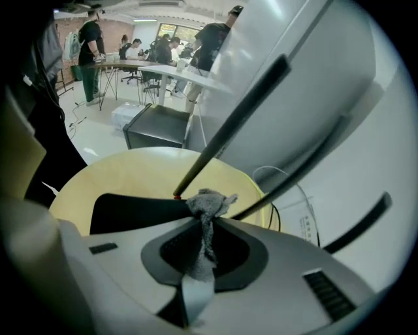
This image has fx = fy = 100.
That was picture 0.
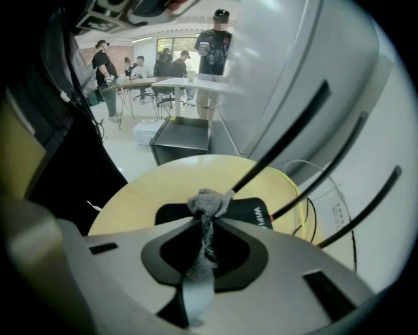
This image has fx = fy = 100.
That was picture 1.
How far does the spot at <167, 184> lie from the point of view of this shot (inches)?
7.7 inches
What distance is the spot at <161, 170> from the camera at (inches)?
8.4 inches
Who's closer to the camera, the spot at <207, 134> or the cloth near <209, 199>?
the cloth near <209, 199>
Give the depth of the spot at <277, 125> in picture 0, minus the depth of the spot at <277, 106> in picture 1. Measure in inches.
2.7 inches
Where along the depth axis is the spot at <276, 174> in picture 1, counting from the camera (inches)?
10.3 inches
